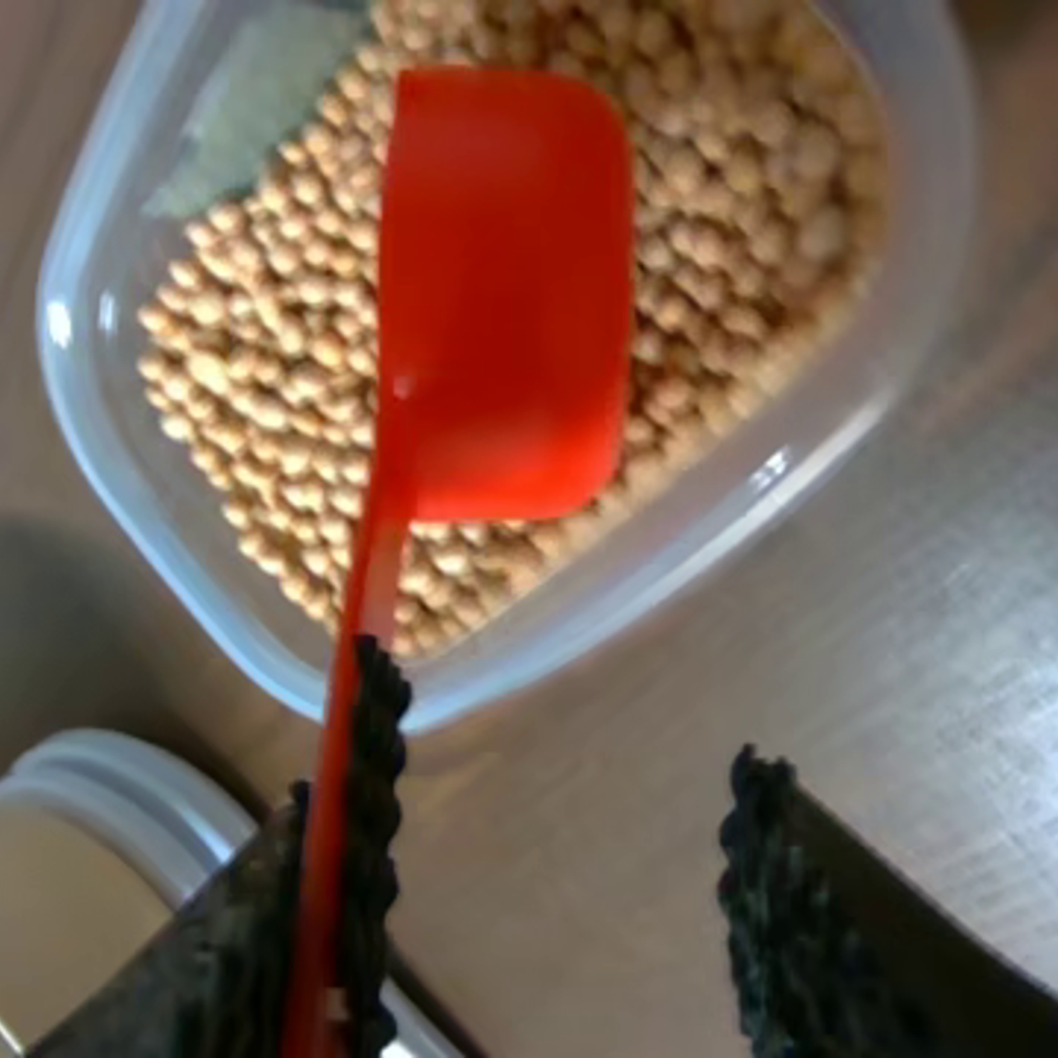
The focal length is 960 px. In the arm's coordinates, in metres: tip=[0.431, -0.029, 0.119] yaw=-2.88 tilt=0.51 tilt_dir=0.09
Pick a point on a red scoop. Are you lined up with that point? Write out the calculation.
Red scoop: pixel (512, 295)
Going straight down, the gripper lands at: (800, 510)
Gap right in the image ≈ -0.025 m
Gap up in the image ≈ 0.050 m
Image right, in the arm's axes = (cos(yaw), sin(yaw)) = (cos(-2.88), sin(-2.88)) = (-0.966, -0.259)
Image up, in the arm's axes = (-sin(yaw), cos(yaw)) = (0.259, -0.966)
Move = gap right × image right + gap up × image up = -0.025 × (-0.966, -0.259) + 0.050 × (0.259, -0.966) = (0.037, -0.042) m
Target = tip + move = (0.431, -0.029) + (0.037, -0.042) = (0.468, -0.071) m
Length of the move = √(0.037² + (-0.042)²) = 0.056 m
Lined up (within 0.02 m)? 0.056 ≥ 0.02, so no
